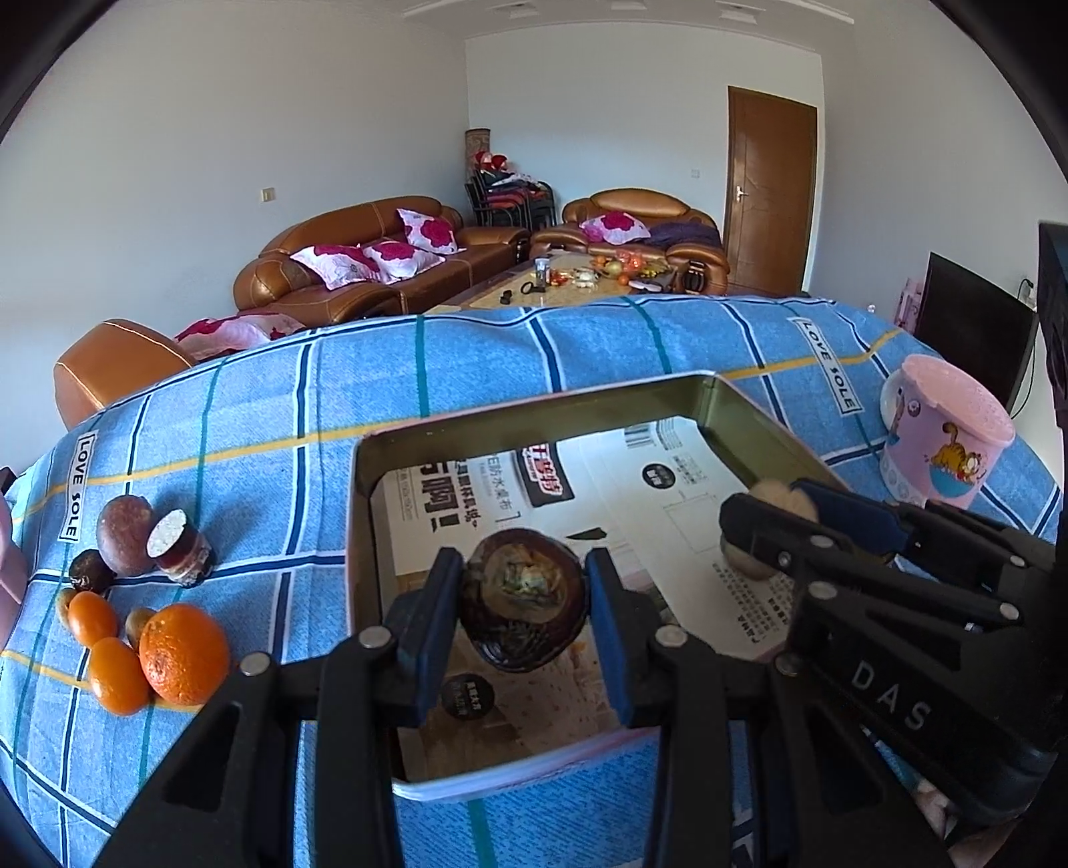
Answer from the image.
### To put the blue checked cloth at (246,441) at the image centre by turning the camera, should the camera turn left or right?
Left

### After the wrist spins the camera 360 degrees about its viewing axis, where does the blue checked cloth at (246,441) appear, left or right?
Left

